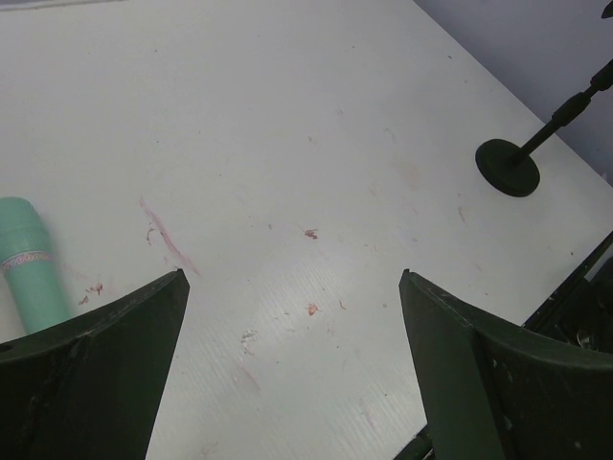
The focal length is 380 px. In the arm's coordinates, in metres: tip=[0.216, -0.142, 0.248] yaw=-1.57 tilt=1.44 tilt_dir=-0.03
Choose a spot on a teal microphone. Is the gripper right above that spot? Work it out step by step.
Teal microphone: at (29, 267)
Where the gripper would land: (236, 388)
Offset right in the picture ≈ -0.186 m
Offset up in the picture ≈ 0.078 m
Picture right, in the arm's axes = (cos(yaw), sin(yaw)) = (cos(-1.57), sin(-1.57)) = (0.001, -1.000)
Picture up, in the arm's axes = (-sin(yaw), cos(yaw)) = (1.000, 0.001)
Move = offset right * picture right + offset up * picture up = -0.186 * (0.001, -1.000) + 0.078 * (1.000, 0.001) = (0.078, 0.186) m
New position = tip + move = (0.216, -0.142) + (0.078, 0.186) = (0.294, 0.044) m
Length of the move = sqrt(0.078^2 + 0.186^2) = 0.202 m
Lined up (within 0.02 m)? 0.202 >= 0.02, so no
